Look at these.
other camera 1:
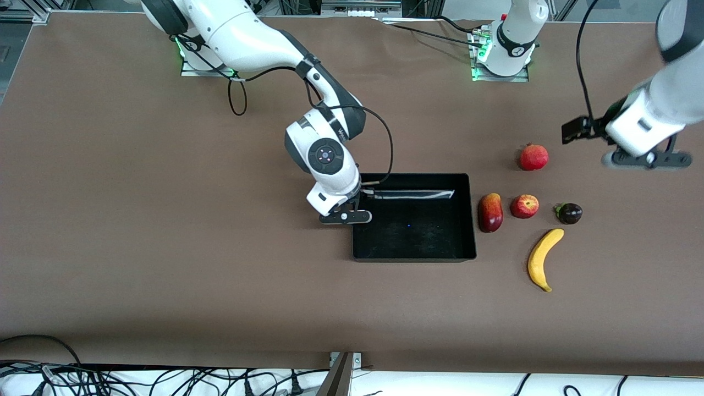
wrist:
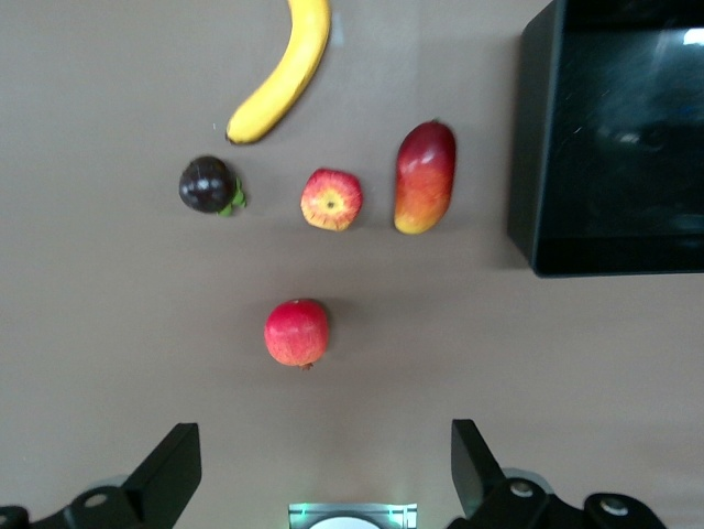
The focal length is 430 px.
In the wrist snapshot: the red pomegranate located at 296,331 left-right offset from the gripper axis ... Left 5.8 cm.
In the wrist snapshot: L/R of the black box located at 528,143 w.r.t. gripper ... Right.
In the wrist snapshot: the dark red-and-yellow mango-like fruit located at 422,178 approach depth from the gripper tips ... 28.4 cm.
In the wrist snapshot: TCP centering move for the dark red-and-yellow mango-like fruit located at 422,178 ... Right 7.9 cm; up 13.1 cm.
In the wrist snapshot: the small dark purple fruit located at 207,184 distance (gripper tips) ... 34.9 cm.
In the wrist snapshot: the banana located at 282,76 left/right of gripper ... Left.
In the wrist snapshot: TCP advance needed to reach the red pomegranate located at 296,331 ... 32.1 cm.
